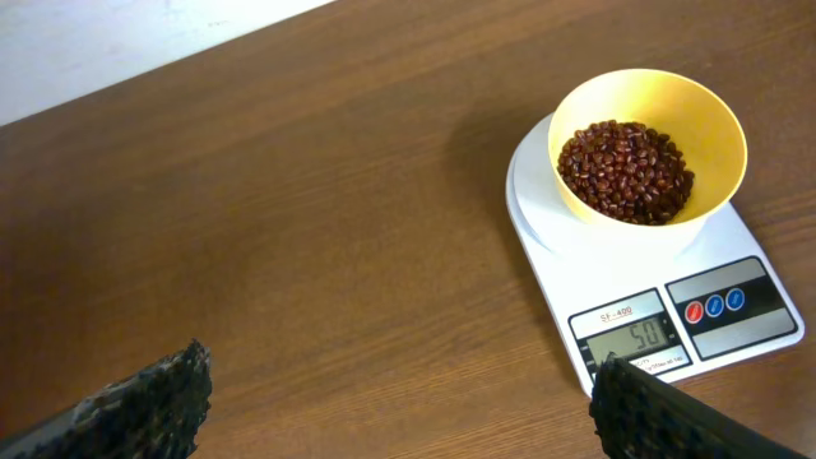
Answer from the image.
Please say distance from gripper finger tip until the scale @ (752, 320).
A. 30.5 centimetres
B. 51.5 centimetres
A
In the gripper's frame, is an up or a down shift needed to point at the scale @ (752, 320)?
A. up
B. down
B
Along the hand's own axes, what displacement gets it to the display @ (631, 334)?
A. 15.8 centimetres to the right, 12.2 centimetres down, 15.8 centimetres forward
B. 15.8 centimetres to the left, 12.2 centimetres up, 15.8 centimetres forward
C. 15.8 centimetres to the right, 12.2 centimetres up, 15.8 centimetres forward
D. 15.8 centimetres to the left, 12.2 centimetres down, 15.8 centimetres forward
A
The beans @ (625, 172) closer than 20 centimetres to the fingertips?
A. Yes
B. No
B
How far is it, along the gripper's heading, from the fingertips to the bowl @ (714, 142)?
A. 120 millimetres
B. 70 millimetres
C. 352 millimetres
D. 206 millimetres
D
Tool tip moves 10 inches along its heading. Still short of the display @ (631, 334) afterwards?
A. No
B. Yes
A
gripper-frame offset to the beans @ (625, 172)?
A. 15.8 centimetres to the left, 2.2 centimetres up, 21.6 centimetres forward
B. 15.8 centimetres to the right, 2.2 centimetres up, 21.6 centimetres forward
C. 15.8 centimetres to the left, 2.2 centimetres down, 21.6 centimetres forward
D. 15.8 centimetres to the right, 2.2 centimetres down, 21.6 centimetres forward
D
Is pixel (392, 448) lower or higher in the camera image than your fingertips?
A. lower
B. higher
A
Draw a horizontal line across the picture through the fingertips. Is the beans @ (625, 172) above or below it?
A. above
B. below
A
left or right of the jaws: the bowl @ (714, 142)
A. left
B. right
B
